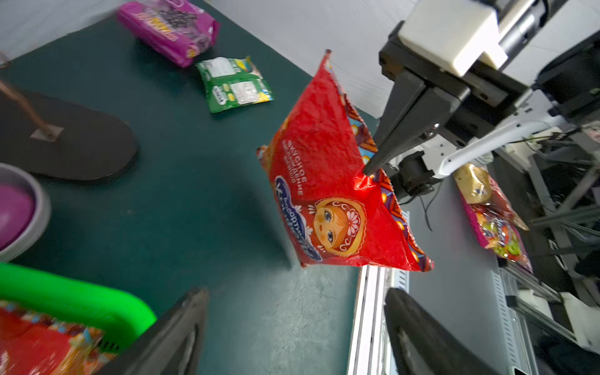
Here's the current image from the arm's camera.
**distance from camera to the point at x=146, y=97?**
It's roughly 408 mm from the lens.

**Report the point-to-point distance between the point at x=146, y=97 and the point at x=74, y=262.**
~285 mm

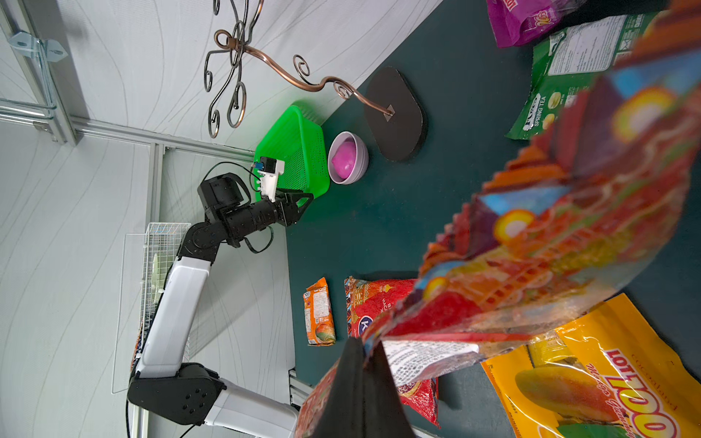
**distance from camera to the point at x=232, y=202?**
It's roughly 502 mm from the lens.

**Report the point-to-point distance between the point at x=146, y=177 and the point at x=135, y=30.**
~405 mm

